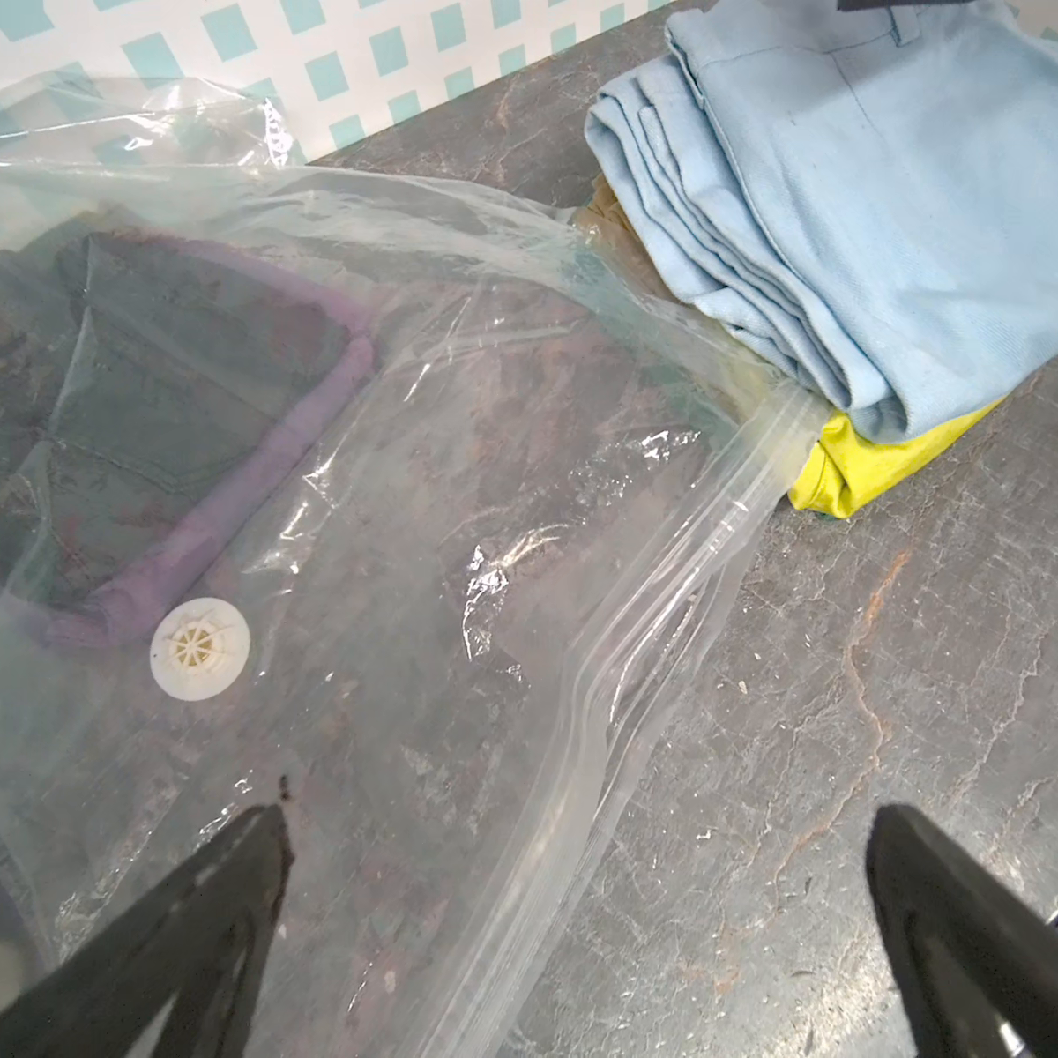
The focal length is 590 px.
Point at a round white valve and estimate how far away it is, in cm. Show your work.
Position in the image: (198, 648)
Opposite edges: (157, 628), (242, 671)
Apparent span = √((242 - 157)² + (671 - 628)²) = 95 px
Actual span ≈ 5.9 cm
Distance = focal length × actual span / apparent span = 590 × 5.9 / 95 = 36.6 cm
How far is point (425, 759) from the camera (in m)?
0.321
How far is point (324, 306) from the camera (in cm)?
43.2
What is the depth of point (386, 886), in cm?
29.7
